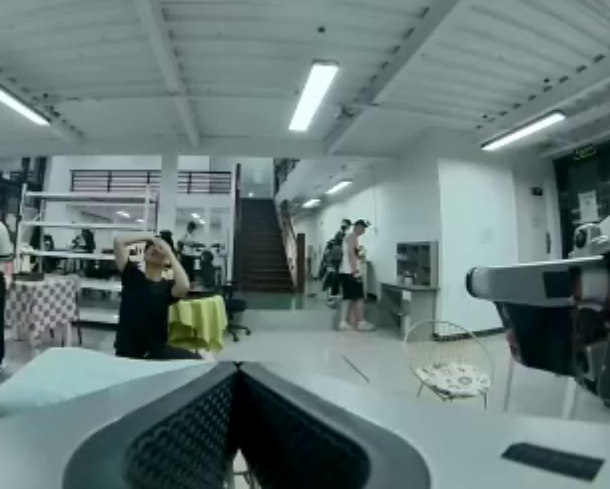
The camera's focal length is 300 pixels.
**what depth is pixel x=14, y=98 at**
About 182 cm from the camera.

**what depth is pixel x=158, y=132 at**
About 390 cm from the camera.

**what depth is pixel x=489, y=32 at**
About 206 cm from the camera.

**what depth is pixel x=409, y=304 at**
About 406 cm from the camera.

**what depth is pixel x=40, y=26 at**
About 144 cm from the camera.

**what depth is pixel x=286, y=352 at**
About 345 cm from the camera.

